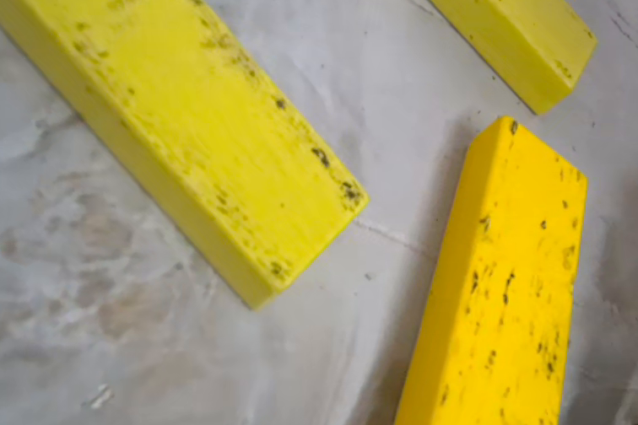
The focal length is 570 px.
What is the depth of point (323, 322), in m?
0.114
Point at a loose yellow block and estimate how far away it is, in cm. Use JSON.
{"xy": [486, 345], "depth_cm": 11.3}
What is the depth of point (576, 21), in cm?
17.1
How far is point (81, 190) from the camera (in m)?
0.100
